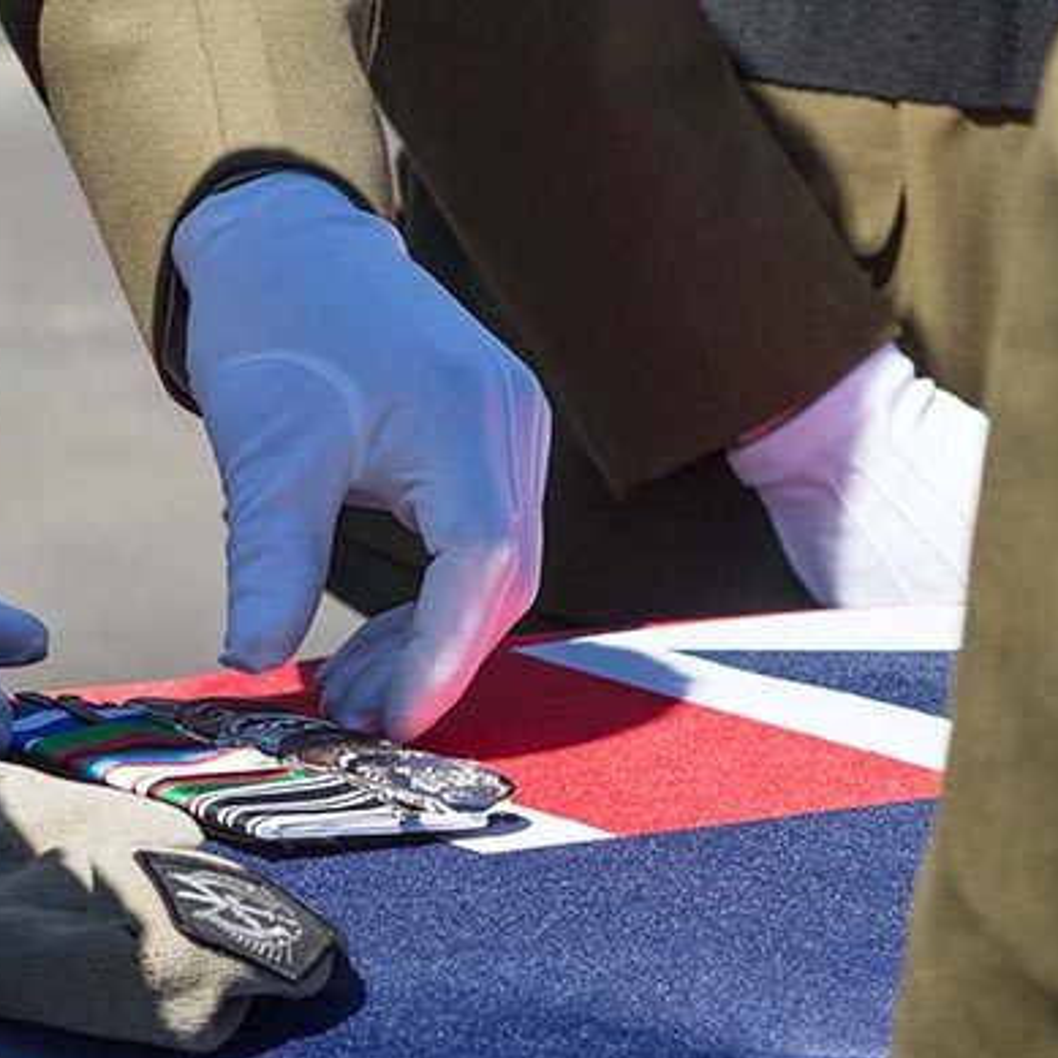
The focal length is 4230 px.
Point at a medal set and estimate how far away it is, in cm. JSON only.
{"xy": [259, 771], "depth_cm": 119.6}
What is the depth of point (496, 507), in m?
1.292
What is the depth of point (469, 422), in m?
1.296
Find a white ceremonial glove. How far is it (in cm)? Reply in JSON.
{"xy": [360, 433], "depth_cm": 129.5}
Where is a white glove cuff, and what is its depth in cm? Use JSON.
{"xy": [828, 425], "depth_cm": 150.9}
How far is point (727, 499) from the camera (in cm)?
157.7
